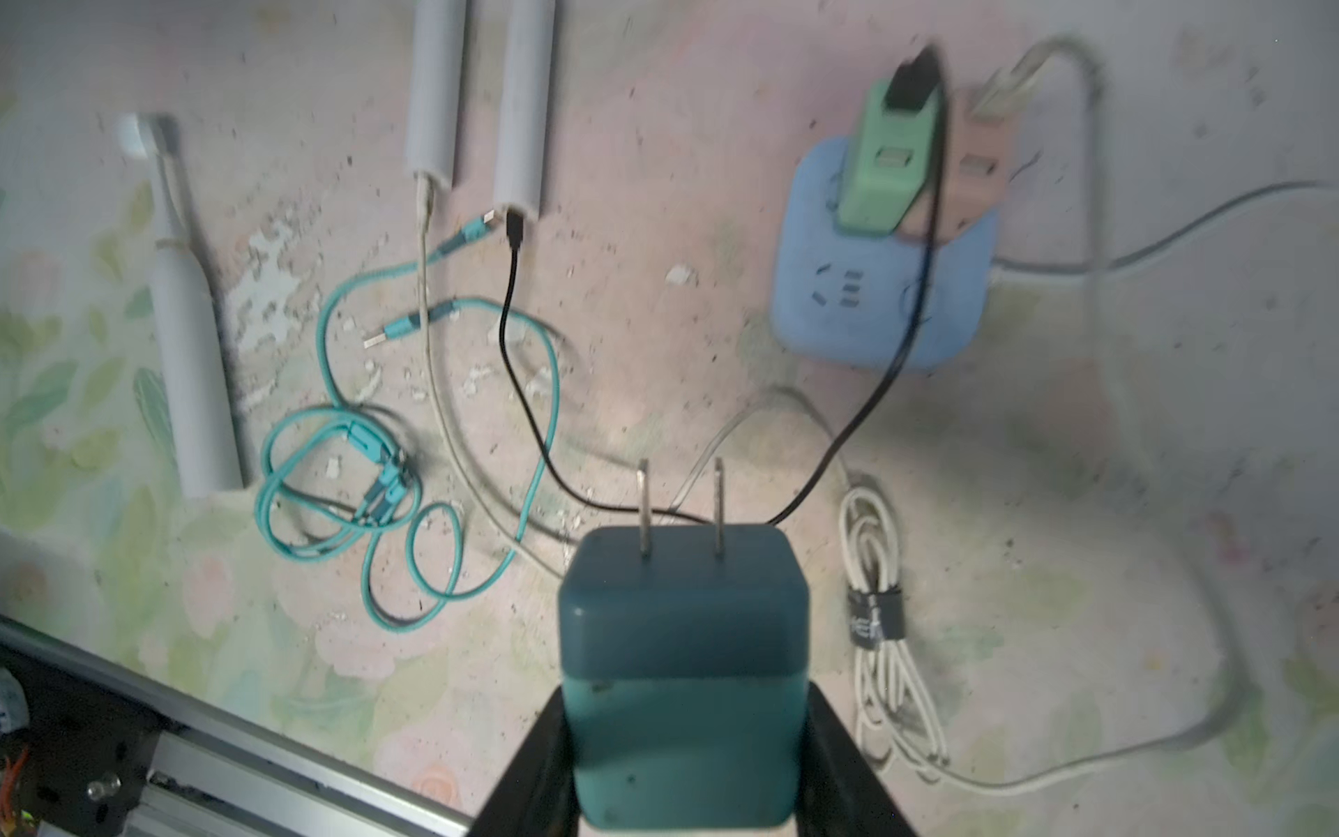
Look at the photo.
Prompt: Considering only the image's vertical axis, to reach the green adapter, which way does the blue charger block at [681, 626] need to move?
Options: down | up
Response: up

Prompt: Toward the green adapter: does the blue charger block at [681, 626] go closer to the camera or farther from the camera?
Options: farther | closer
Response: farther

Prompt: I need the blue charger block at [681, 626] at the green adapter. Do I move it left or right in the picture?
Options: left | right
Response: right

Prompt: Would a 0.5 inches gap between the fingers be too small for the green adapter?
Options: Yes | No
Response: Yes

